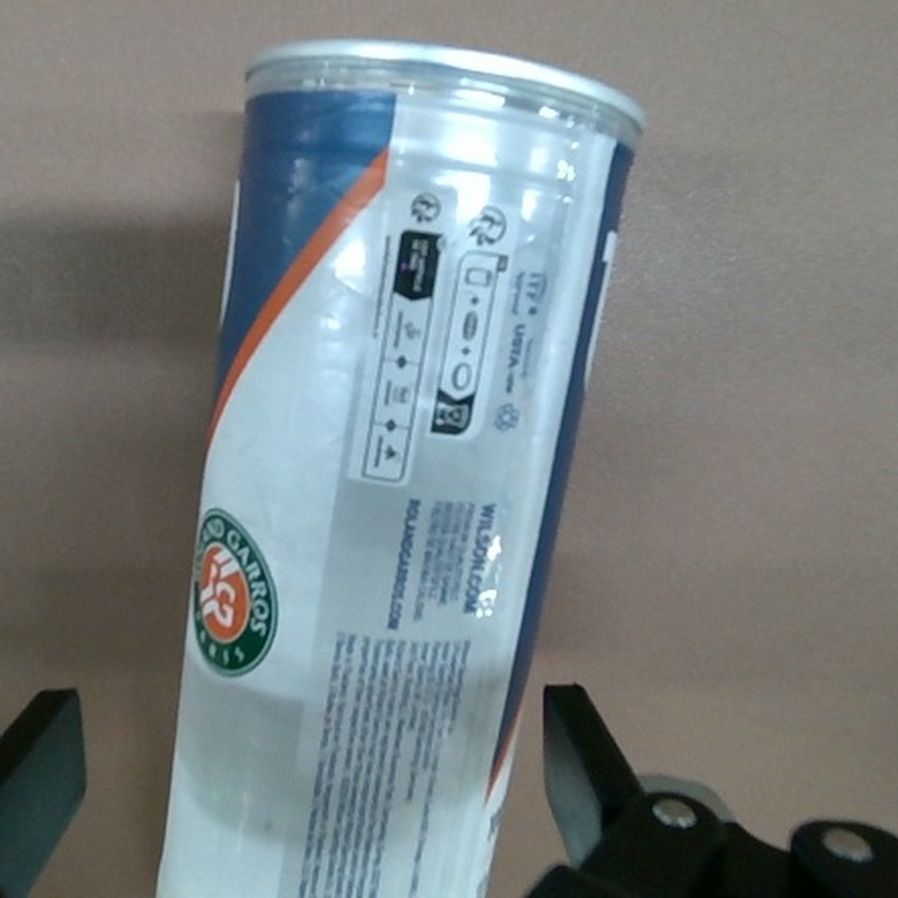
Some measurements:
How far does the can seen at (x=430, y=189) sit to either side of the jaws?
right 2.0 centimeters
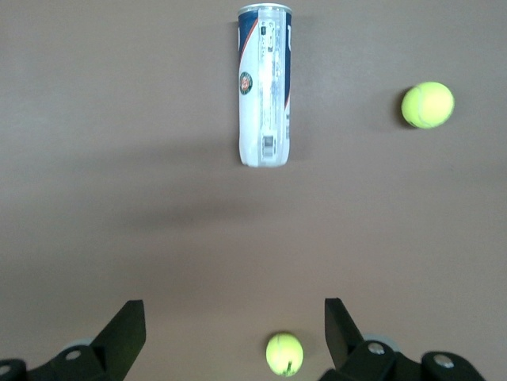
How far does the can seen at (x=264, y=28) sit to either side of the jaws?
right 2.5 centimeters
